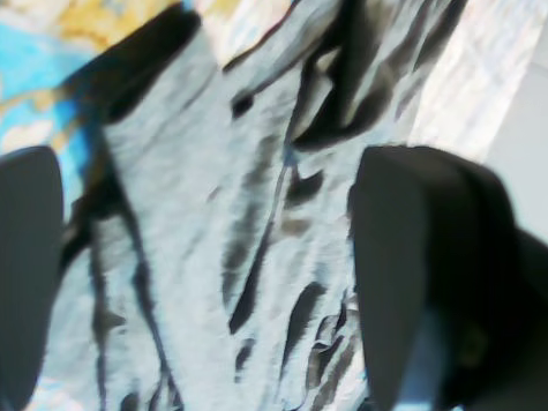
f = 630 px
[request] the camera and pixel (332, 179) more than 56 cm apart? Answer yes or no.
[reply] no
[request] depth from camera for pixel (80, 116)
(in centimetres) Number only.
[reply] 16.6
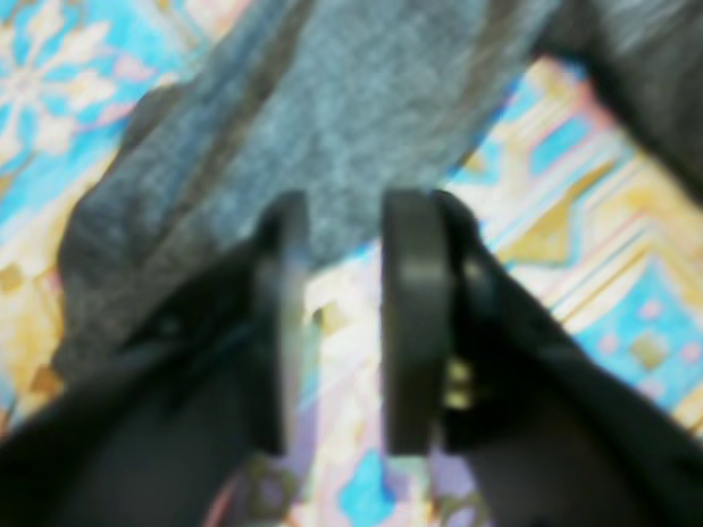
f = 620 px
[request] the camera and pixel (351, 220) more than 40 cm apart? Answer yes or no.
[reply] no
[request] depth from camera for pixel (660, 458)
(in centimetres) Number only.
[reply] 6.0
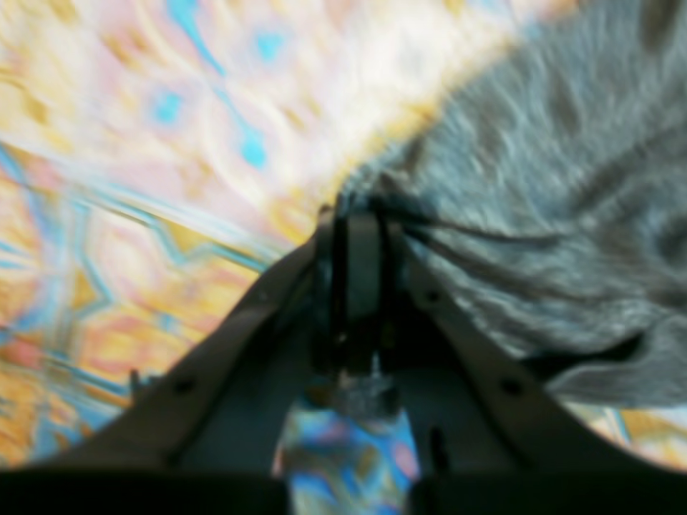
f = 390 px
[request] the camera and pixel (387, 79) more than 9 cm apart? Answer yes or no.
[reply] yes
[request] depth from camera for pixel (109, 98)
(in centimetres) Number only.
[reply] 13.8
